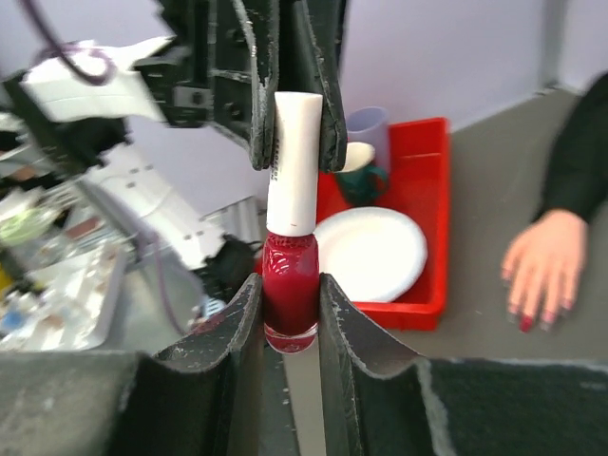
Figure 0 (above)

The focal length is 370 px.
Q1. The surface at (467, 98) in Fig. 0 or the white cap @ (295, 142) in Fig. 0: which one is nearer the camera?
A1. The white cap @ (295, 142) in Fig. 0

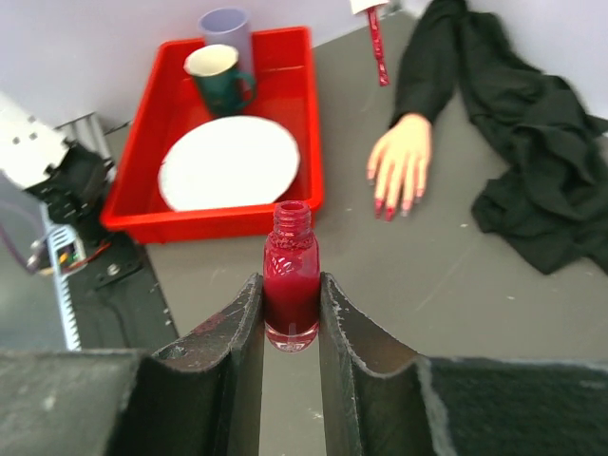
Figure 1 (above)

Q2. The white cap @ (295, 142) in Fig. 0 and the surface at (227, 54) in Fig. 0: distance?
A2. 8.5 cm

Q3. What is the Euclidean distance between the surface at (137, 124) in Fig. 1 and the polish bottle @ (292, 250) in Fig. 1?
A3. 56.1 cm

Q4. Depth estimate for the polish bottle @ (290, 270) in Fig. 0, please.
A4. 11.8 cm

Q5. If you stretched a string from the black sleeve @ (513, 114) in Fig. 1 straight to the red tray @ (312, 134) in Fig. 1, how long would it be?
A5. 32.3 cm

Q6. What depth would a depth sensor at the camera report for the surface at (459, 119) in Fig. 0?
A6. 83.1 cm

